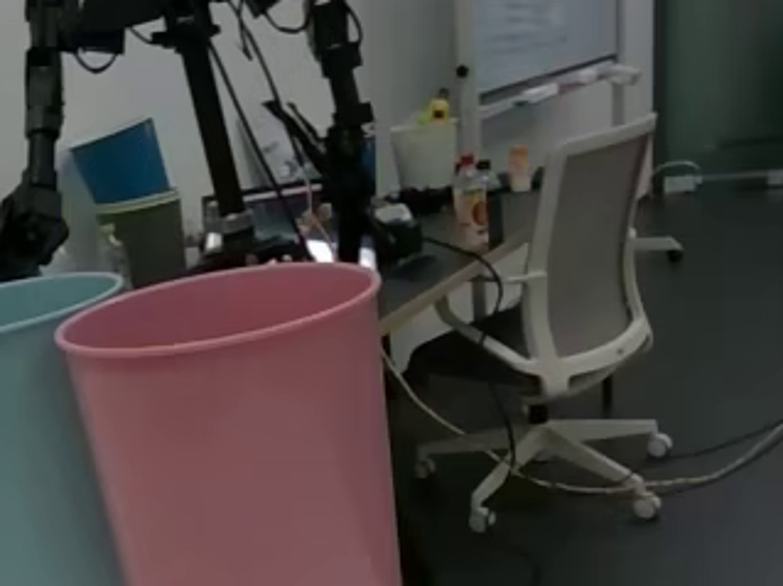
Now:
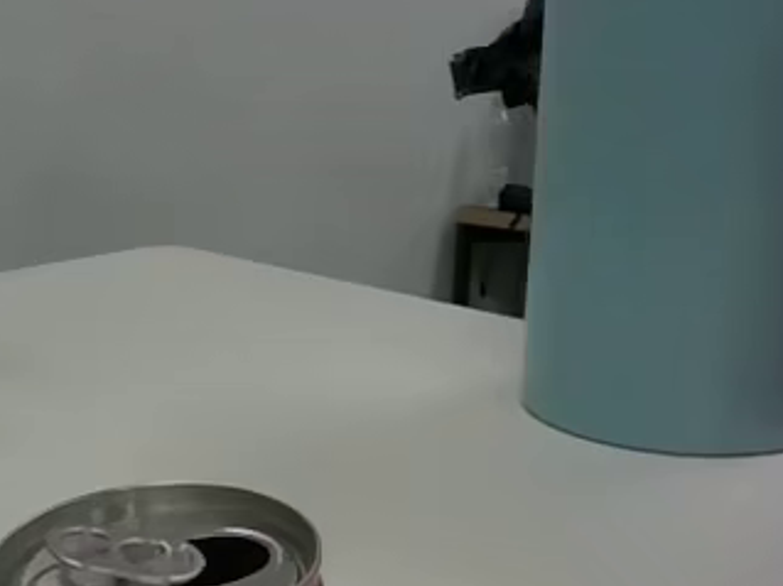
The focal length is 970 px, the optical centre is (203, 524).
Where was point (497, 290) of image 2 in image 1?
hidden
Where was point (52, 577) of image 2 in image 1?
out of view
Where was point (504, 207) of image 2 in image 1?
hidden
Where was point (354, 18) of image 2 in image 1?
out of view
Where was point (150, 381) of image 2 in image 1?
out of view
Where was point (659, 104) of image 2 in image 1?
out of view
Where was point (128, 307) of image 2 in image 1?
out of view
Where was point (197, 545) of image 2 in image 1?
out of view
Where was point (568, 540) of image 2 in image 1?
out of view
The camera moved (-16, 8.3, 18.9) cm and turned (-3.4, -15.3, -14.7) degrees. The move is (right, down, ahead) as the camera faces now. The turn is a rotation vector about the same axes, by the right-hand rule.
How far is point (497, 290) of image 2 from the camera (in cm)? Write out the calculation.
In image 1: hidden, so can't triangulate
Estimated depth: about 202.3 cm
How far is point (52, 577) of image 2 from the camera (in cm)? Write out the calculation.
In image 1: out of view, so can't triangulate
Estimated depth: about 14.8 cm
